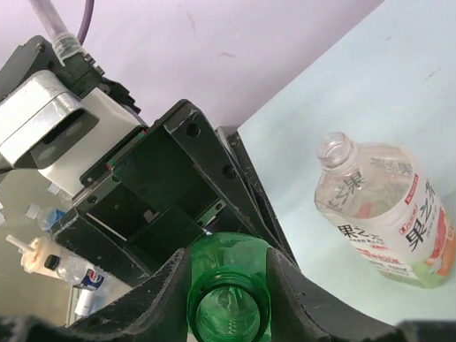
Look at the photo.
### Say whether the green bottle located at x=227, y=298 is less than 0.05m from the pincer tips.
Yes.

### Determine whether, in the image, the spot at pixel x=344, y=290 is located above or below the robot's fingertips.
Below.

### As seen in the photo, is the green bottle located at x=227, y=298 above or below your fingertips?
Below.

